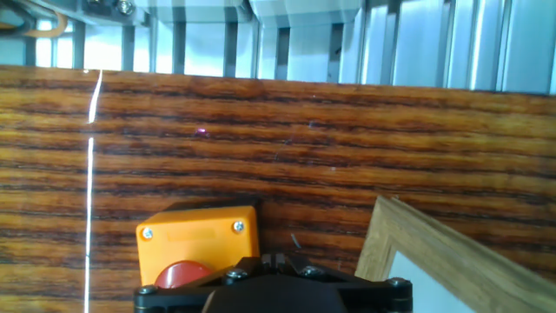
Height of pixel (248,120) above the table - 0.0 centimetres
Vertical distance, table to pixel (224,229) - 6.6 centimetres
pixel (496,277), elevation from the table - 12.3 centimetres
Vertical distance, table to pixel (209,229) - 6.7 centimetres
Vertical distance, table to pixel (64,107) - 0.0 centimetres
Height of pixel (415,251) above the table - 5.8 centimetres
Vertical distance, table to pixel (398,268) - 3.8 centimetres
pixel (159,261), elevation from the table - 7.0 centimetres
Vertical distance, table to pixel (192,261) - 7.6 centimetres
